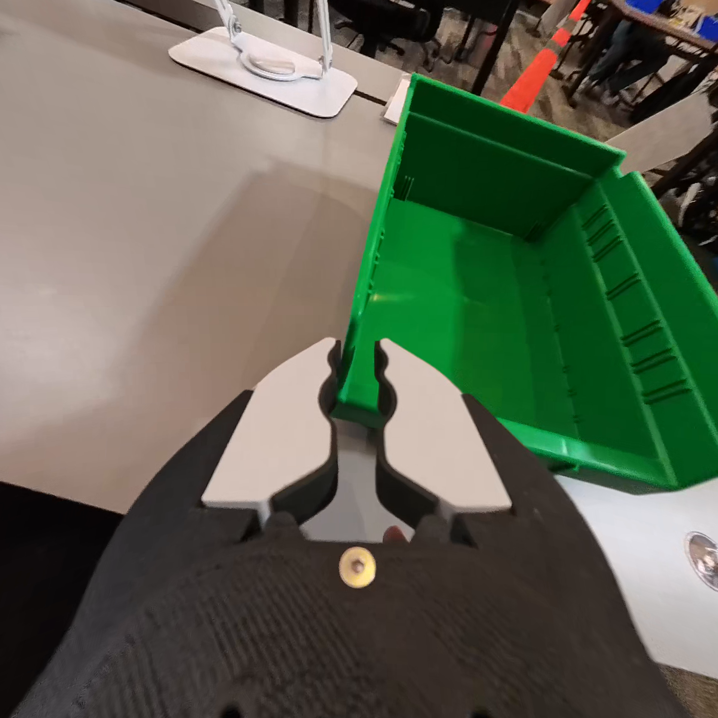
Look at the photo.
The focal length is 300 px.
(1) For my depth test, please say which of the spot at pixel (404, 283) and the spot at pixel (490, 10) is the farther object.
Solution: The spot at pixel (490, 10)
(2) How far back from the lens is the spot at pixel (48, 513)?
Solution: Around 16.6 cm
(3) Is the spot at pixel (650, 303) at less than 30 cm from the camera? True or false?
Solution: True
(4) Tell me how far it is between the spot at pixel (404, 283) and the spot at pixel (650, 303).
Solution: Around 17.6 cm
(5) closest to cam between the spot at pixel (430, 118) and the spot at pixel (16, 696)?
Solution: The spot at pixel (16, 696)
